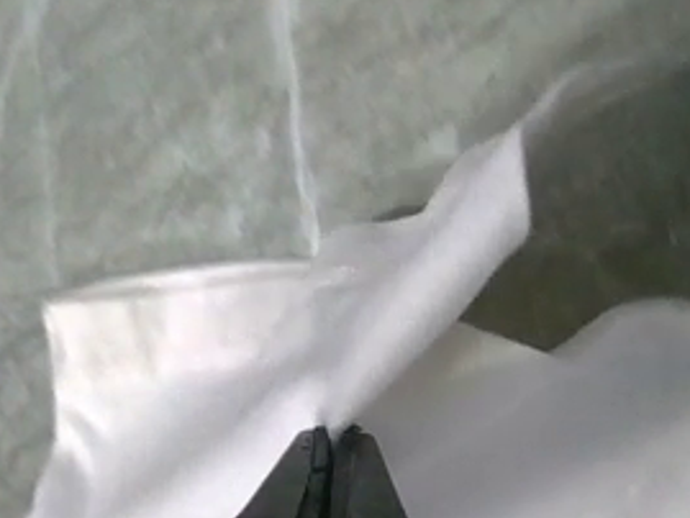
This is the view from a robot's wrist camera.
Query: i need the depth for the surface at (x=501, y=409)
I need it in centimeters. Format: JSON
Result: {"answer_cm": 22.0}
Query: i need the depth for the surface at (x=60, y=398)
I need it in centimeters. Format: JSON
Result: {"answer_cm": 27.5}
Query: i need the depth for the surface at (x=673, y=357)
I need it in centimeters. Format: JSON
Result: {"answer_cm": 20.8}
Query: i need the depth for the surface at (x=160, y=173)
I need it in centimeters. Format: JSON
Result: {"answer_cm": 25.8}
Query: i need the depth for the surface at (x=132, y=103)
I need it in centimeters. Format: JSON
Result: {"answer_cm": 25.9}
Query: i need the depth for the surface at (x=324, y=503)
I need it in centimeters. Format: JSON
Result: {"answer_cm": 11.3}
